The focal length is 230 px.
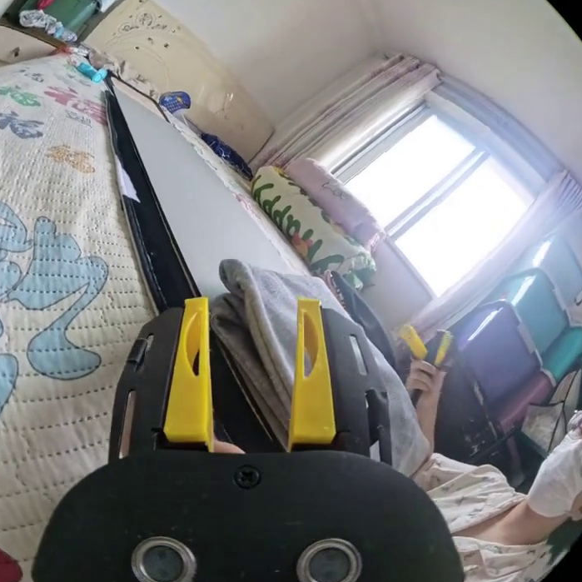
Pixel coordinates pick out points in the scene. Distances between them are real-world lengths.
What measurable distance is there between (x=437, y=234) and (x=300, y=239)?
2.03 meters

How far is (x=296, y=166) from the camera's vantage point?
251.7 centimetres

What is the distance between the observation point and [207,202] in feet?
2.33

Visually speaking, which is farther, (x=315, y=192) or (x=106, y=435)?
(x=315, y=192)

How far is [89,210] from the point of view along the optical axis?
10.09 inches

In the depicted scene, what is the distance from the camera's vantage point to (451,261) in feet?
8.64

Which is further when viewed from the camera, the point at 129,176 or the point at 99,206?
the point at 129,176

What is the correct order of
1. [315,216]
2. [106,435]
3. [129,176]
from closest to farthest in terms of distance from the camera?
1. [106,435]
2. [129,176]
3. [315,216]

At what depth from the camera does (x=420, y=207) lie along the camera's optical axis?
291.5 cm

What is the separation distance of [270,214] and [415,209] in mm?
2082

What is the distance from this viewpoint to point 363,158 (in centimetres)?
336.1

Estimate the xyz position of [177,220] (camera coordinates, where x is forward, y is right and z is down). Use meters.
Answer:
(0.456, -0.242, -0.156)

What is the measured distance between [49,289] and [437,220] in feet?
11.83

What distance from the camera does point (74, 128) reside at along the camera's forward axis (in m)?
0.32

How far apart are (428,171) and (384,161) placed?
70.2cm

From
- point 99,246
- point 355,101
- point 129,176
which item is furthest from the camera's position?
point 355,101

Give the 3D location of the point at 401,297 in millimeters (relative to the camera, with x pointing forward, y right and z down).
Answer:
(2555, 1270, 73)

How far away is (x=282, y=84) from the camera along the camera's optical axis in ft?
9.53

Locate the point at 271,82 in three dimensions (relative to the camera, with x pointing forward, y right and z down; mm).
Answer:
(2799, -158, -3226)

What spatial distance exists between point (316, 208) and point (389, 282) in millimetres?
1220

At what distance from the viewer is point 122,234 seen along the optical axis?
30.2 cm

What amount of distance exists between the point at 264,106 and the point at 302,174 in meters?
1.88
